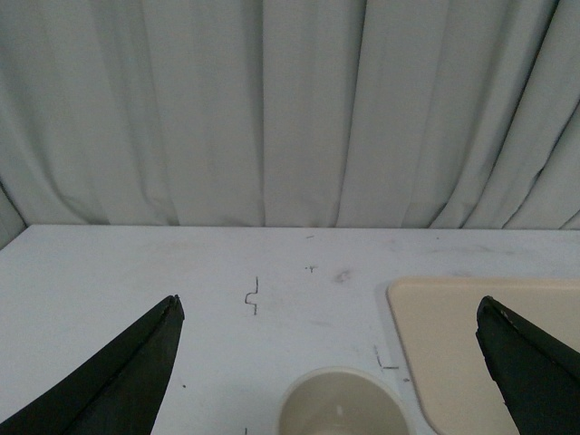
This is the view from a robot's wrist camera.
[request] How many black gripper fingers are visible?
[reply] Two black gripper fingers are visible.
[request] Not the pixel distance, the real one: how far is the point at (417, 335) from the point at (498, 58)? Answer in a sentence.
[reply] The distance separating the point at (417, 335) and the point at (498, 58) is roughly 36 cm.
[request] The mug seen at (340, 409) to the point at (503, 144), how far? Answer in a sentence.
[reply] Going straight from the mug seen at (340, 409) to the point at (503, 144) covers 44 cm.
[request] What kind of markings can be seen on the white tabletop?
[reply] It has a few short dark lines and some faint smudges.
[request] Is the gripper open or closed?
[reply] It is open.
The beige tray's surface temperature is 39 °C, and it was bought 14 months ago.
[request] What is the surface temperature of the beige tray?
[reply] 39 °C
